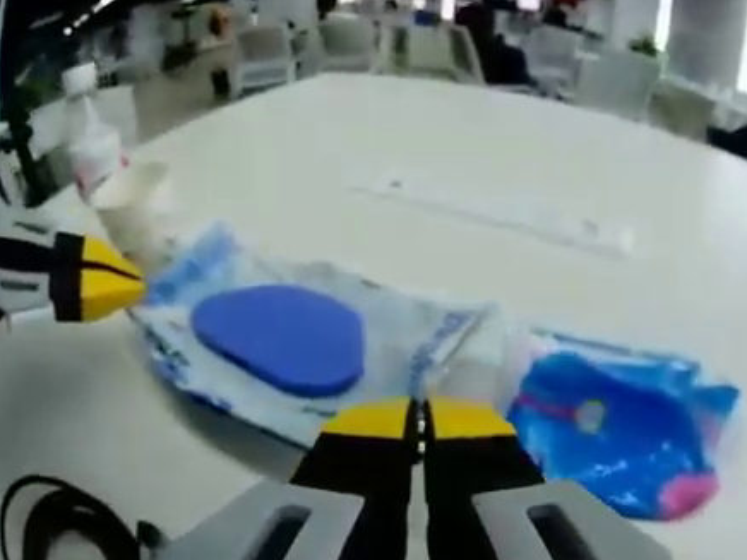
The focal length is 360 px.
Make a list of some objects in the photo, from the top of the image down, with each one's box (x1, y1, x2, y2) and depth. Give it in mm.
white office chair: [319, 17, 377, 72]; 2458 mm
white office chair: [377, 24, 483, 84]; 1949 mm
white office chair: [233, 26, 296, 94]; 2443 mm
white office chair: [524, 26, 584, 92]; 2286 mm
white office chair: [572, 48, 661, 122]; 1751 mm
white paper cup: [89, 163, 176, 274]; 188 mm
clear plastic ruler: [350, 171, 634, 257]; 319 mm
blue plastic package: [507, 349, 738, 521]; 135 mm

